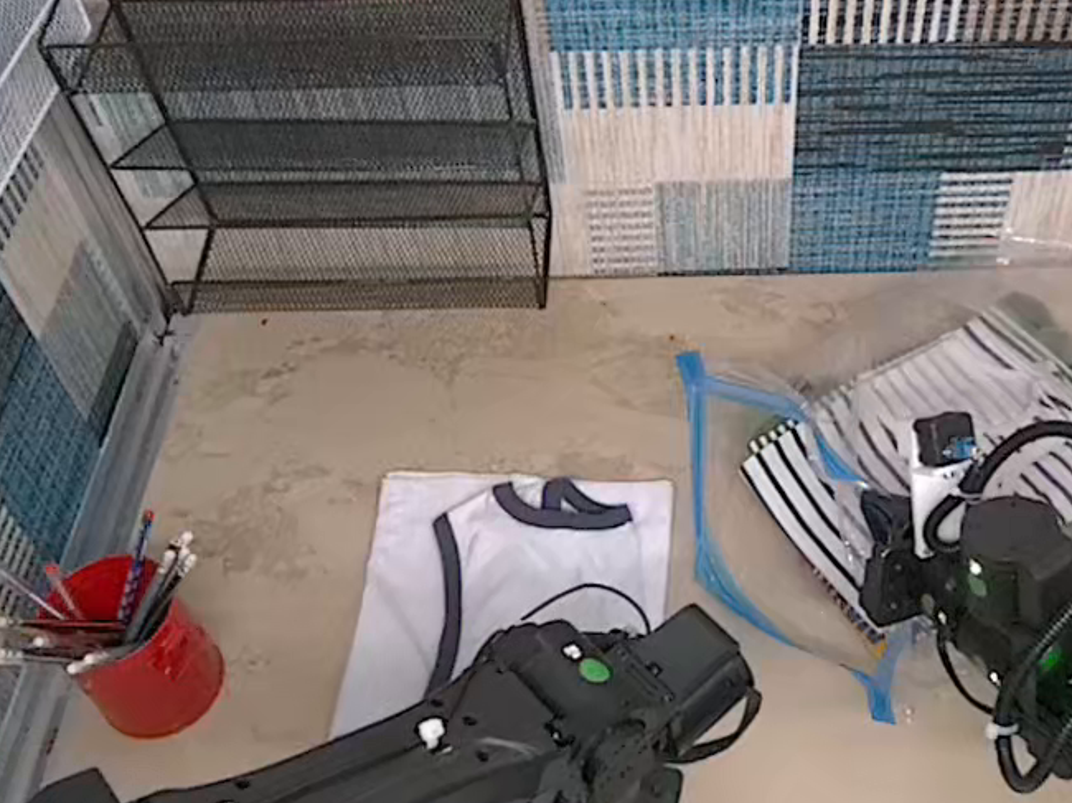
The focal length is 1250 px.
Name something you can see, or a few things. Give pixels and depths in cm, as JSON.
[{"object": "clear vacuum bag blue zip", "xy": [967, 482], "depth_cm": 78.5}, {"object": "black white striped shirt", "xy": [1018, 416], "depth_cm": 107.7}, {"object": "pens in red cup", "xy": [124, 632], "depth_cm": 90.2}, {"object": "black mesh shelf rack", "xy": [282, 121], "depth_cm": 111.9}]
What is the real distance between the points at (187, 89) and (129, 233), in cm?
16.0
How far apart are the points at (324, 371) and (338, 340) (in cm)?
3.6
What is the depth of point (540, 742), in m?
0.560
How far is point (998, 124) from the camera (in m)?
1.142
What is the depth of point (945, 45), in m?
1.076
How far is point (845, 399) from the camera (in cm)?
107.4
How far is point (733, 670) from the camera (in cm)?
69.0
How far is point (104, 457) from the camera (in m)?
1.170
